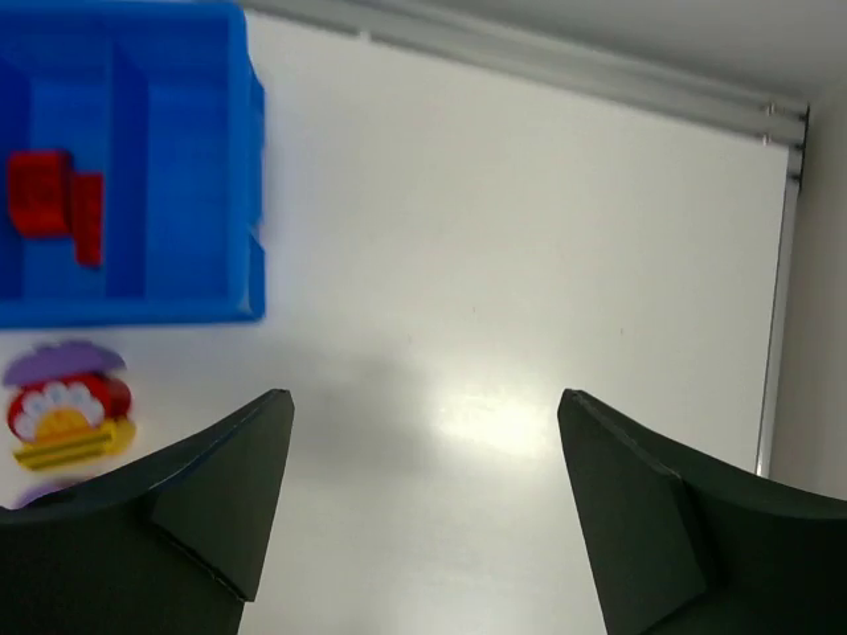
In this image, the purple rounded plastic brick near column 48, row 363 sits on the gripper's left.
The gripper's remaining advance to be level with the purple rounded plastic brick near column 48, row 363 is 12.3 cm.
